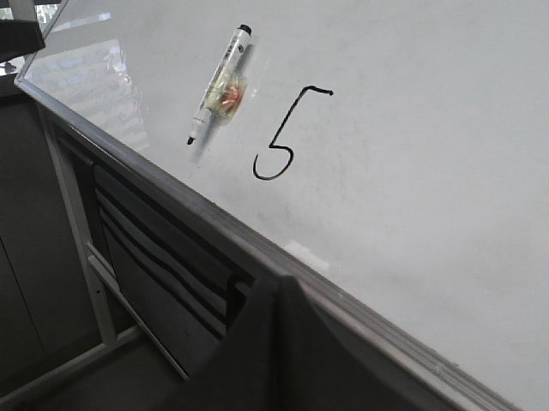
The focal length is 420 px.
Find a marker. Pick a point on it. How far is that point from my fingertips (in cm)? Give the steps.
Where the fingertips would meet: pixel (280, 310), depth ≈ 11.7 cm
Marker: pixel (238, 42), depth ≈ 41.9 cm
Forward = object depth − fingertip depth = 41.9 − 11.7 = 30.2 cm
Right of the fingertips ≈ -3.9 cm
Down from the fingertips ≈ -18.5 cm
Straight-line distance = √(forward² + right² + down²) = √(30.2² + (-3.9)² + (-18.5)²) = 35.6 cm
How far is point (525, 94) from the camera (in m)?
0.268
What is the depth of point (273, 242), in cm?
33.9
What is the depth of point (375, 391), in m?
0.065
